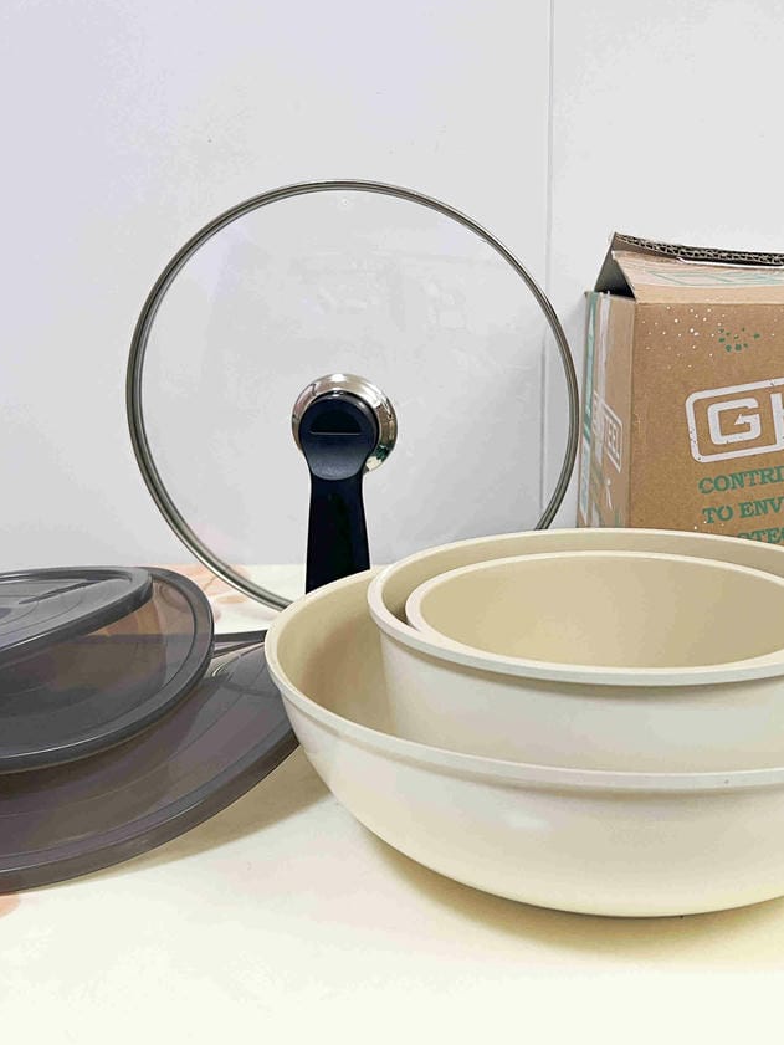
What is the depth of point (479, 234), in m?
0.62
